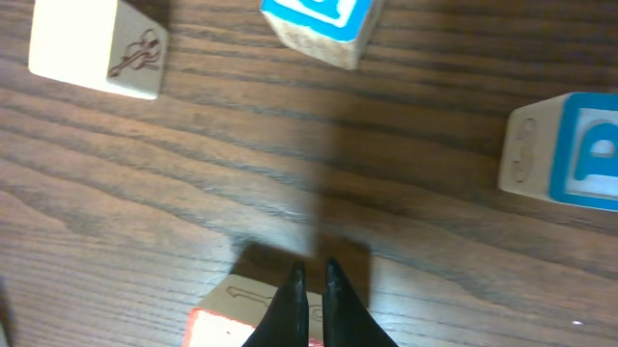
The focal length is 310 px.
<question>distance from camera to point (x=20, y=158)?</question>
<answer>~6 inches.</answer>
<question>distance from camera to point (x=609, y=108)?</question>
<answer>~3 inches.</answer>
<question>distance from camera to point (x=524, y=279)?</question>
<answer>~4 inches.</answer>
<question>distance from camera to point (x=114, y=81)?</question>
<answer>~4 inches.</answer>
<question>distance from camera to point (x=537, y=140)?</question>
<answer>~4 inches.</answer>
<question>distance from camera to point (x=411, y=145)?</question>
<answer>~5 inches.</answer>
